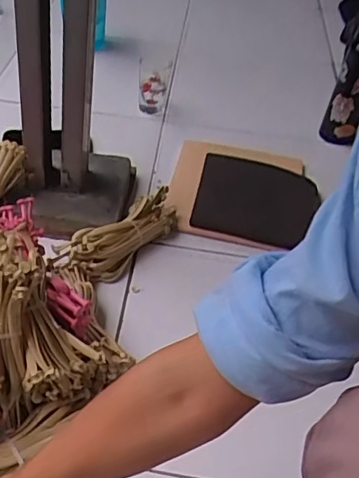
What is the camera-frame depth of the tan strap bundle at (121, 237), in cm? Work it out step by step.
Edge pixels: (53, 270), (173, 207)
Actual size across the line of sight ≈ 21.8 cm
Apparent size = √((173 - 53)² + (270 - 207)²) = 136 px
Focal length ≈ 540 px
Distance from the camera = focal length · actual size / apparent size = 540 · 21.8 / 136 = 86.6 cm
